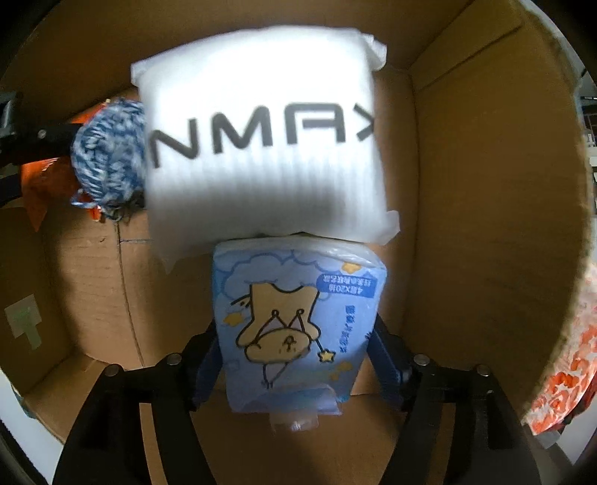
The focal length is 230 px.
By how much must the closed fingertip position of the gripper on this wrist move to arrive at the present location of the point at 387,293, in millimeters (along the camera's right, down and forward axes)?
(60, -9, 15)

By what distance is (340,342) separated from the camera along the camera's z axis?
95 mm

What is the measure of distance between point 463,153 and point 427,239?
0.062 meters

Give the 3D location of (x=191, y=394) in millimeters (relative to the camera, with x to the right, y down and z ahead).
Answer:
(-38, 51, 66)

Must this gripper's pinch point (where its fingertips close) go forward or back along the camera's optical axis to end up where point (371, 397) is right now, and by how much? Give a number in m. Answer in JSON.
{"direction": "forward", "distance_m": 0.031}

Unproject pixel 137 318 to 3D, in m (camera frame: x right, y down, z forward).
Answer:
(-0.123, 0.051, 0.143)

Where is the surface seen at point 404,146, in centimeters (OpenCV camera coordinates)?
(6.8, -6.7, 12.1)

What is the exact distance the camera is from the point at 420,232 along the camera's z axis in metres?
0.139

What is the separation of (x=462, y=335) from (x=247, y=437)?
0.503 ft

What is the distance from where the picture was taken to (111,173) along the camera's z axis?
0.255 feet

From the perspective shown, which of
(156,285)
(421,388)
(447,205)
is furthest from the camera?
(156,285)

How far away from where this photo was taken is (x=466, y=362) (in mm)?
88

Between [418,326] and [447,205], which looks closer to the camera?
[447,205]

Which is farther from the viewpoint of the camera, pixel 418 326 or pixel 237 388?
pixel 418 326

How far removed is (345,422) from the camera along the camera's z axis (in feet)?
0.445

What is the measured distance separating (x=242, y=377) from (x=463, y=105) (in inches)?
7.06

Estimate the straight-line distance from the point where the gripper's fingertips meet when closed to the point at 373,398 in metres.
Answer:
0.112

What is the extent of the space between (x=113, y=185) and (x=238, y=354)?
10.0cm

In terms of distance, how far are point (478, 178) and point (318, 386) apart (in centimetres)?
13.1

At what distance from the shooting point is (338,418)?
14.0cm

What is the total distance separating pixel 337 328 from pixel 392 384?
0.112 ft

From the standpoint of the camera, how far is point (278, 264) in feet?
0.278

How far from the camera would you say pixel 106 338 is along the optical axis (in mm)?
146

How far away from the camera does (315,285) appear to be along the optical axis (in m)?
0.087

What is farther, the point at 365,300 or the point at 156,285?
the point at 156,285

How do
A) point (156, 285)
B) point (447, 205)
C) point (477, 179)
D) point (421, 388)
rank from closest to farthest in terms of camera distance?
1. point (421, 388)
2. point (477, 179)
3. point (447, 205)
4. point (156, 285)

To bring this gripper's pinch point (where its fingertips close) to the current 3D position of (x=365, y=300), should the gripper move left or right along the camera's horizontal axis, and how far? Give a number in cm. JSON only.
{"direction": "right", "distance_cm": 2.8}
